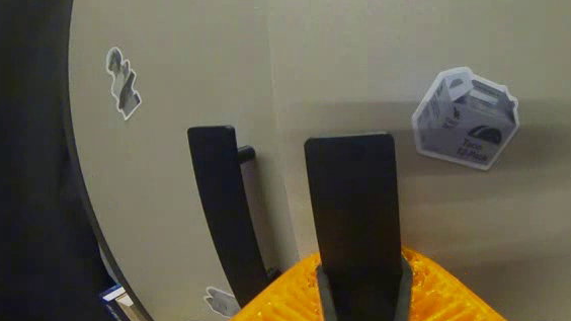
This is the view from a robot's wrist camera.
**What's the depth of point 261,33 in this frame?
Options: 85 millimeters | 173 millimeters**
173 millimeters

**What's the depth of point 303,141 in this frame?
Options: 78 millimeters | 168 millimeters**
168 millimeters

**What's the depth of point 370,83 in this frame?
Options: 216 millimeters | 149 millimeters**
149 millimeters

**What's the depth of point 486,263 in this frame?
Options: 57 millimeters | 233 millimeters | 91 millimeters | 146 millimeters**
146 millimeters

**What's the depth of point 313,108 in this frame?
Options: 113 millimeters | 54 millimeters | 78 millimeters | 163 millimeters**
163 millimeters

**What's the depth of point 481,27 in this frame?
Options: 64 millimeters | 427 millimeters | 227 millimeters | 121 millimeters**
121 millimeters

